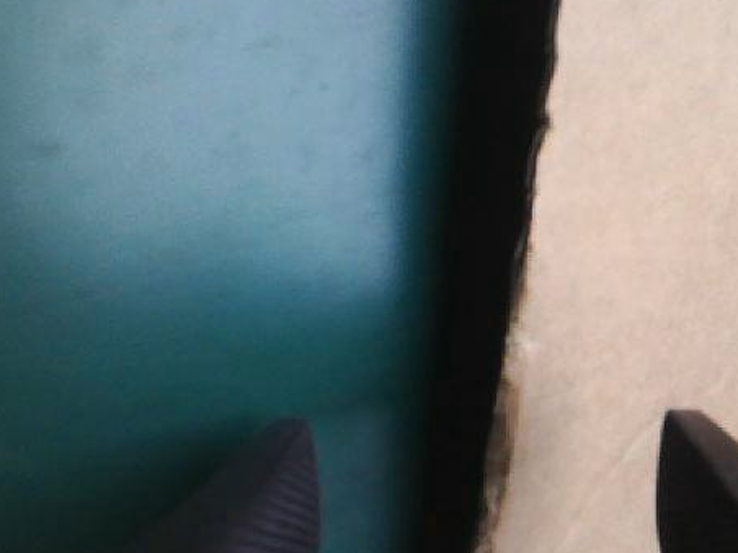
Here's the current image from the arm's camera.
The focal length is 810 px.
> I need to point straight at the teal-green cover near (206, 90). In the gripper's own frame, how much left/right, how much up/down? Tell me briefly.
Go 3.7 cm left and 5.6 cm up.
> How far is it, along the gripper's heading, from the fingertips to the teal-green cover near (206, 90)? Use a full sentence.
Along the gripper's pointing direction, the teal-green cover near (206, 90) lies ahead of the fingertips by 0.5 cm.
